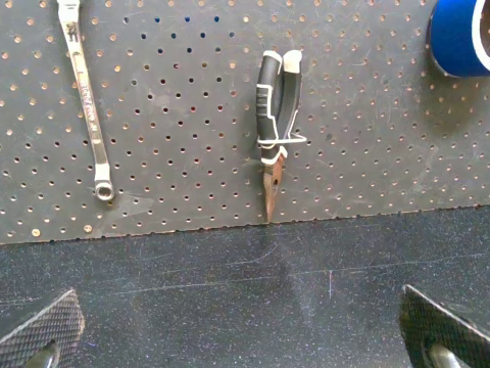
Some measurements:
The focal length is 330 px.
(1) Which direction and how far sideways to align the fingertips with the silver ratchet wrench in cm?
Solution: Just about 14.3 cm to the left.
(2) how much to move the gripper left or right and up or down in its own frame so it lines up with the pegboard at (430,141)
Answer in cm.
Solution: Move 19.9 cm to the right and 4.5 cm down.
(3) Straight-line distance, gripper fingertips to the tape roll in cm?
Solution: 32.5 cm away.
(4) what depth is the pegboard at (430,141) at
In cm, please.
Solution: It's roughly 36.1 cm from the lens.
